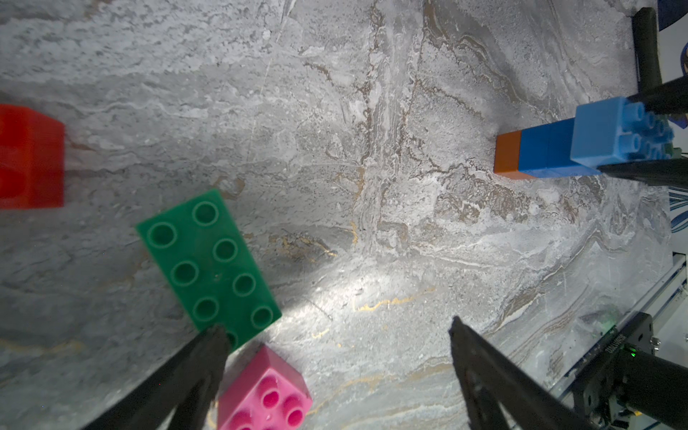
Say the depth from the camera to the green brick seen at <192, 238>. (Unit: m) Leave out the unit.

0.096

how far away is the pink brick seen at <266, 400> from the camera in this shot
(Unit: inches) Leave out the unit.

4.4

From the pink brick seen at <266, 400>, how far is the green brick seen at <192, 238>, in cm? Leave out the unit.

7.8

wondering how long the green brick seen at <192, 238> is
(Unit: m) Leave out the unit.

0.061

